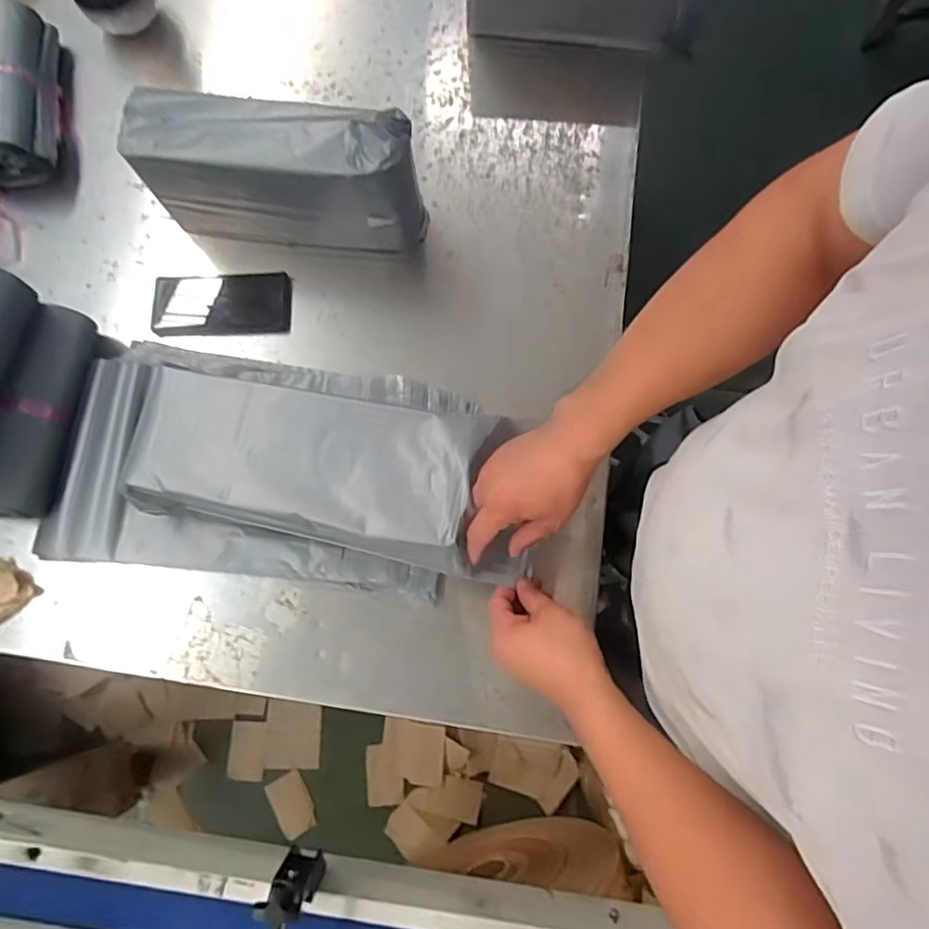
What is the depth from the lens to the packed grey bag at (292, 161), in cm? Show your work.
Edge pixels: (117, 149), (417, 177)
Physical size across the view ≈ 34.7 cm
Apparent size = √((417 - 117)² + (177 - 149)²) = 301 px
Focal length ≈ 590 px
Depth = focal length · physical size / apparent size = 590 · 34.7 / 301 = 68.0 cm
